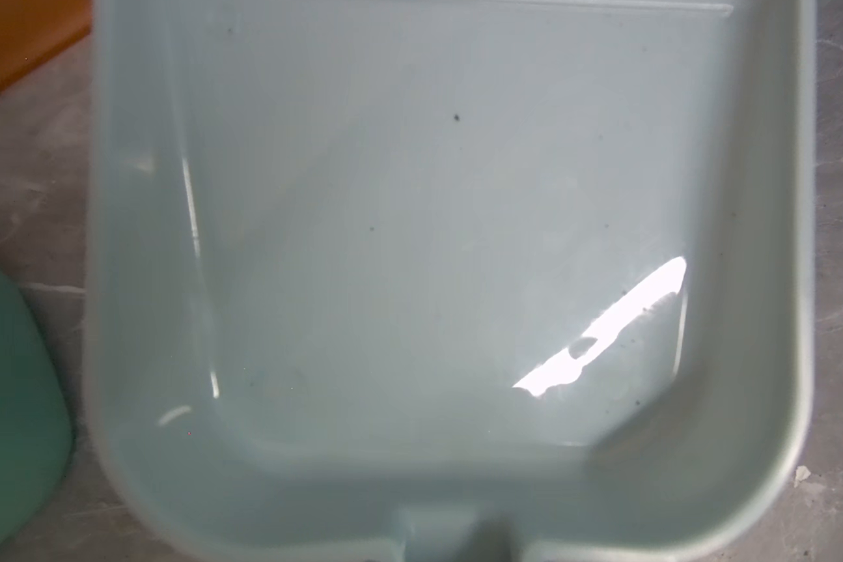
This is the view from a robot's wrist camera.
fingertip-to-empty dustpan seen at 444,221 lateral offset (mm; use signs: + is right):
-2
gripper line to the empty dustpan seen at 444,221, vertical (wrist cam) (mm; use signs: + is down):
-56
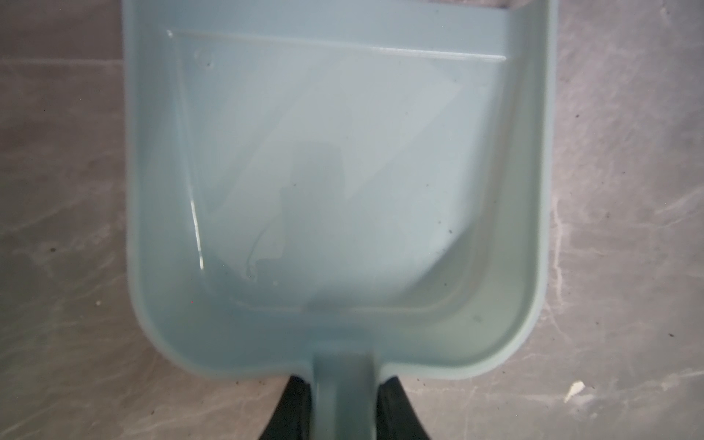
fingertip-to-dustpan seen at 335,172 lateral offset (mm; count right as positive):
-2
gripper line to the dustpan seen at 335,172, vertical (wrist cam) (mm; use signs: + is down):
-61
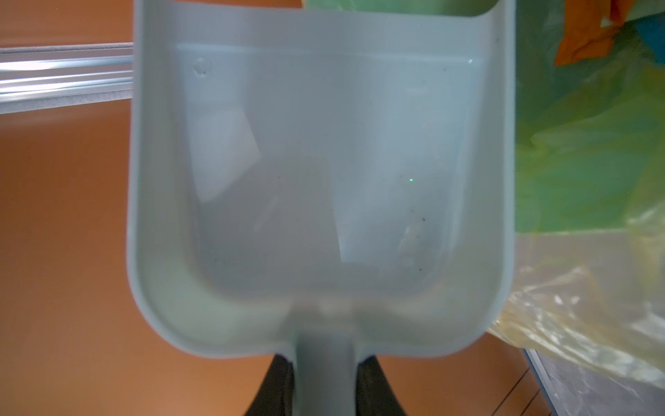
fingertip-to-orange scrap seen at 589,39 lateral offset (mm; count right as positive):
+220
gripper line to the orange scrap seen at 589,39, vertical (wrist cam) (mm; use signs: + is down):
-115
